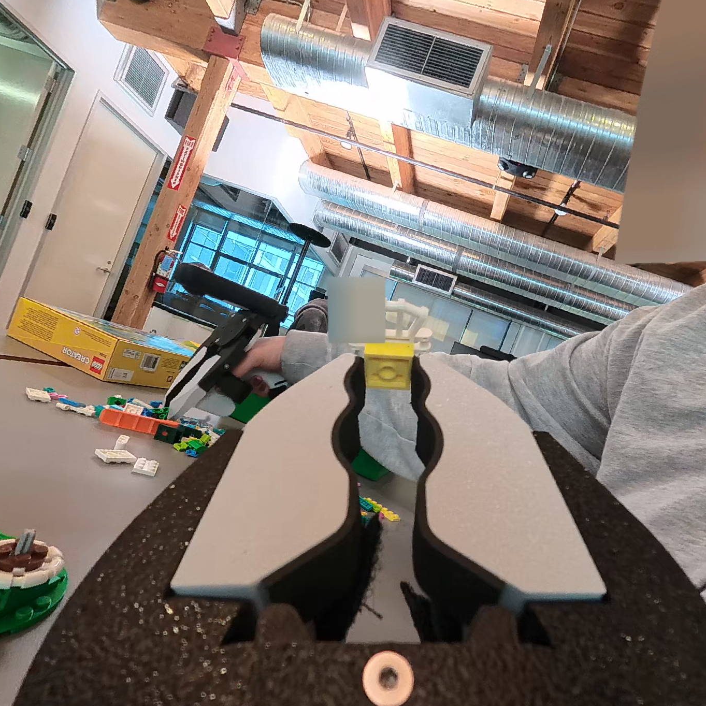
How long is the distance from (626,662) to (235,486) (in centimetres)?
6.7

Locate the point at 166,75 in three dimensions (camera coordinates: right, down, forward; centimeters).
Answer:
(-189.5, -283.6, 482.7)

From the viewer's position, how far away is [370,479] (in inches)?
23.06

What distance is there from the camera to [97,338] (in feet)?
1.95

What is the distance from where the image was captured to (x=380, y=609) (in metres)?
0.25

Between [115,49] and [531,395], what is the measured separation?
529.8cm

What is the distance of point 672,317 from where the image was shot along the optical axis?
0.33m

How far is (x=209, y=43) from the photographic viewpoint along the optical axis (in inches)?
148.75

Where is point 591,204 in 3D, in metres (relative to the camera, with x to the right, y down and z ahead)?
(2.529, -1.513, 4.337)

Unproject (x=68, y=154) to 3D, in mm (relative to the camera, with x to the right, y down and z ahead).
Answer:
(-2554, -1759, 4221)

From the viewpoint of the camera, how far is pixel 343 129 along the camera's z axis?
5.18m

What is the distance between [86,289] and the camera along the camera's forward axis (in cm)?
491.0

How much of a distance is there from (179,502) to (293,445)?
0.02 metres

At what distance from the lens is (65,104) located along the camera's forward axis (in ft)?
13.32

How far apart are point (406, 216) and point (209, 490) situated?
5280 millimetres

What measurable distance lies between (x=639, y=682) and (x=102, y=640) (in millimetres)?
71

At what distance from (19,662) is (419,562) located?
156 mm

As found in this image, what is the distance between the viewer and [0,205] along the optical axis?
400.5 cm
